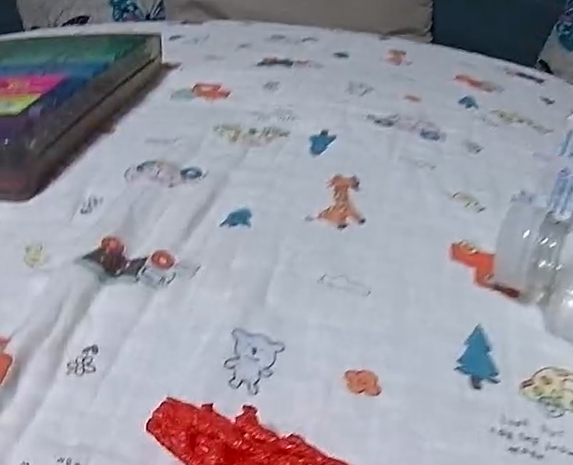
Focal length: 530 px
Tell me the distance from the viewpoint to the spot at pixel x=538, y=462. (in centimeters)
approximately 15.9 cm

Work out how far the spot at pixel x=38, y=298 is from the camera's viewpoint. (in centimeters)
approximately 21.8 cm

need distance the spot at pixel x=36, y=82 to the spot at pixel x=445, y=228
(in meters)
approximately 0.283 m

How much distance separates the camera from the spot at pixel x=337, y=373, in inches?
approximately 7.5 in

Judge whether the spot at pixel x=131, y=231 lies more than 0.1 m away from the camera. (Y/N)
Y

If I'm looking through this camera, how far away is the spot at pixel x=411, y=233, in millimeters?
approximately 263 mm

